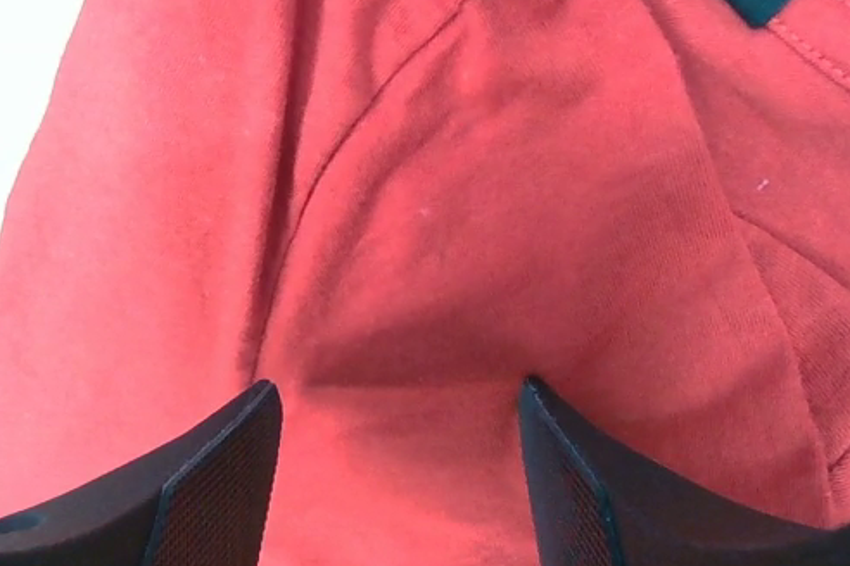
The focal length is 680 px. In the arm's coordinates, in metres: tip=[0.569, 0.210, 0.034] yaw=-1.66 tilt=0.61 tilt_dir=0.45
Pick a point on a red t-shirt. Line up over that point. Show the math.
Red t-shirt: at (393, 154)
Going straight down, the gripper lands at: (398, 391)
Offset right in the image ≈ 0.000 m
Offset up in the image ≈ 0.052 m
Image right, in the arm's axes = (cos(yaw), sin(yaw)) = (cos(-1.66), sin(-1.66)) = (-0.089, -0.996)
Image up, in the arm's axes = (-sin(yaw), cos(yaw)) = (0.996, -0.089)
Move = offset right × image right + offset up × image up = 0.000 × (-0.089, -0.996) + 0.052 × (0.996, -0.089) = (0.052, -0.005) m
Target = tip + move = (0.569, 0.210) + (0.052, -0.005) = (0.621, 0.205) m
Distance to move = √(0.052² + (-0.005)²) = 0.052 m
Lined up before moving (within 0.02 m)? 0.052 ≥ 0.02, so no
